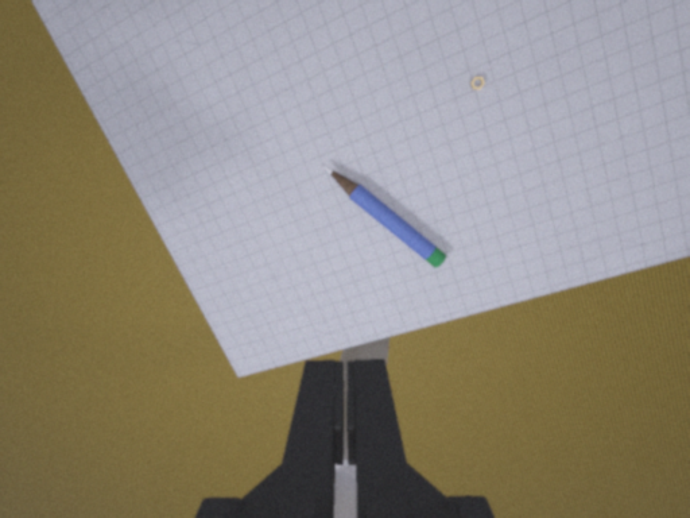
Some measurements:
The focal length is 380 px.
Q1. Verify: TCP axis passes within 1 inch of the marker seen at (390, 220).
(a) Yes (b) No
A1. (b) No

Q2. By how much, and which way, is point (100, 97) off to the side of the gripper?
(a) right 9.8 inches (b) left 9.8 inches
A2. (b) left 9.8 inches

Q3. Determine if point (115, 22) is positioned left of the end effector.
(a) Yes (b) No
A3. (a) Yes

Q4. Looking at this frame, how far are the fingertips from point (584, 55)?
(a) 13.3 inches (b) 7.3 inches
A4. (a) 13.3 inches

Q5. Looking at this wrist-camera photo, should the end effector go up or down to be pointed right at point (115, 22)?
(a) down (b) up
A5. (b) up

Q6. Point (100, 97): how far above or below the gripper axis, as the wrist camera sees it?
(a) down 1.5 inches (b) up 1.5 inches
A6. (b) up 1.5 inches

